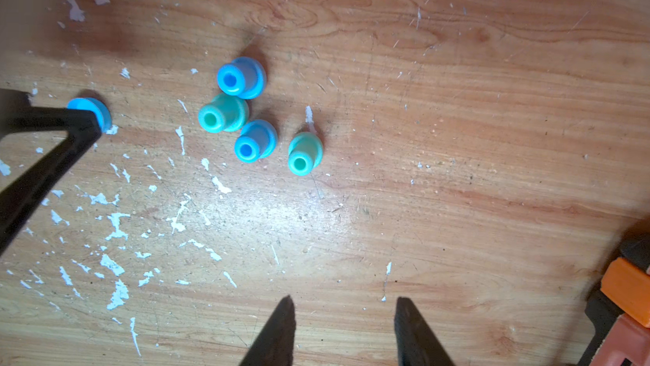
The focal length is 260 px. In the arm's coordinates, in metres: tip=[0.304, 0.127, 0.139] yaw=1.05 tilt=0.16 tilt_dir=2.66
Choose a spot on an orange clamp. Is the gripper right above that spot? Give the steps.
Orange clamp: pixel (643, 298)
Spot straight below the gripper: (349, 182)
Error right in the image: about 0.230 m
Error up in the image: about -0.075 m
Image right, in the arm's axes = (cos(yaw), sin(yaw)) = (cos(1.05), sin(1.05)) = (0.498, 0.867)
Image up, in the arm's axes = (-sin(yaw), cos(yaw)) = (-0.867, 0.498)
Move = error right * image right + error up * image up = 0.230 * (0.498, 0.867) + (-0.075) * (-0.867, 0.498) = (0.180, 0.162) m
New position = tip + move = (0.304, 0.127) + (0.180, 0.162) = (0.484, 0.289) m
Distance to move = sqrt(0.180^2 + 0.162^2) = 0.242 m
Lined up (within 0.02 m)? 0.242 >= 0.02, so no
